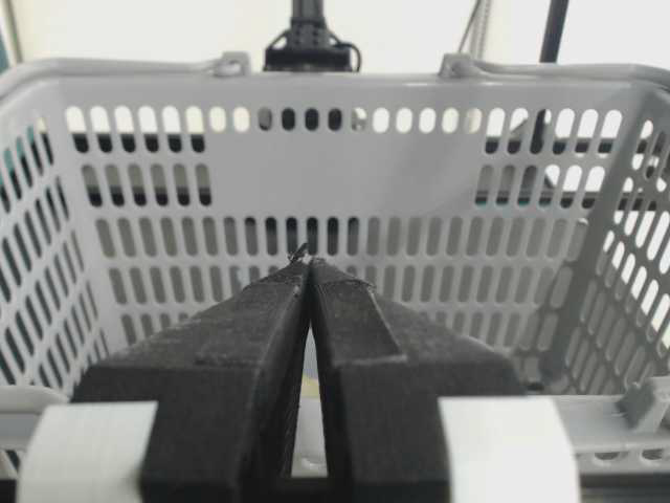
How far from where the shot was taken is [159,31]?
1108 mm

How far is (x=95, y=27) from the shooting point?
1.11 meters

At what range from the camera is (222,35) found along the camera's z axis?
110.5 cm

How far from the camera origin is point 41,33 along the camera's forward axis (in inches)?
43.78

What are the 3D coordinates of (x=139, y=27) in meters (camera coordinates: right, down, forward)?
(-0.305, -0.365, 1.106)

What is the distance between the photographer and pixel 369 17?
1.07 meters

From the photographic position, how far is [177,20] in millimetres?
1097

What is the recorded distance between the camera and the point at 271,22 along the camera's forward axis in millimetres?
1092

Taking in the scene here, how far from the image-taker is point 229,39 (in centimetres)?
110.8

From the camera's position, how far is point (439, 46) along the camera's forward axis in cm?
109.7
